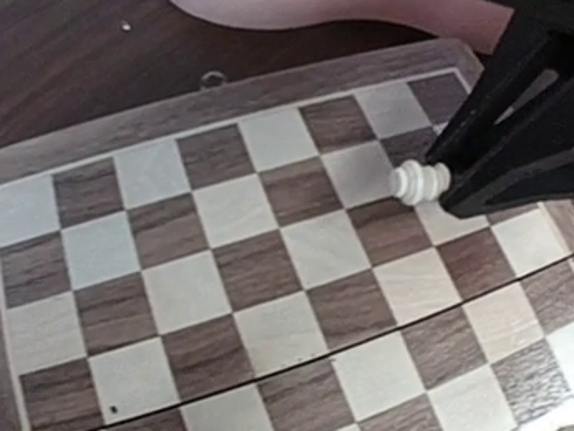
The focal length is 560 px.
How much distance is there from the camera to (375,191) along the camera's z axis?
0.250 m

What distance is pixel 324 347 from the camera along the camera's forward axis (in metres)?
0.216

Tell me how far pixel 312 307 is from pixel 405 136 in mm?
99

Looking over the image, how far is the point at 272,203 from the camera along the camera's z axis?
0.245 metres

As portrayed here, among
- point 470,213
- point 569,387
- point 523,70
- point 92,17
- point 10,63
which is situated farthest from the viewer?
point 92,17

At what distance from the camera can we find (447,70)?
28.9 centimetres

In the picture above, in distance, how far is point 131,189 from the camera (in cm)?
24.4

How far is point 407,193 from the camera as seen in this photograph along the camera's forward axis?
0.189m

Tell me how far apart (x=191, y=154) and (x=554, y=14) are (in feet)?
0.593

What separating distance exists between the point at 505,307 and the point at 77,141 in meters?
0.211

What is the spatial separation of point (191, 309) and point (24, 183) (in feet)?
0.336

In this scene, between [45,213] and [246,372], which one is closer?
[246,372]

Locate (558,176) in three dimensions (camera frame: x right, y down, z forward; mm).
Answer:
(95, -14, 180)

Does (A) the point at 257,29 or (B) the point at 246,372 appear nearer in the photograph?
(B) the point at 246,372

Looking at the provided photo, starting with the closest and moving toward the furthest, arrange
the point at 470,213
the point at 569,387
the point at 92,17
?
the point at 470,213
the point at 569,387
the point at 92,17

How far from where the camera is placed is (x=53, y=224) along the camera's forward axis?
0.234 meters

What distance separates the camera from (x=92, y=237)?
0.232m

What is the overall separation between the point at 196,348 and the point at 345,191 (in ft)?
0.314

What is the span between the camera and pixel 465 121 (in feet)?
0.596

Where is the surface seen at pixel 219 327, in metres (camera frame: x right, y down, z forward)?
(-0.027, 0.044, 0.217)

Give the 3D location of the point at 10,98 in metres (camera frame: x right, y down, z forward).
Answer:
(-0.162, -0.068, 0.295)

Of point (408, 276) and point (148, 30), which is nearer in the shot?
point (408, 276)
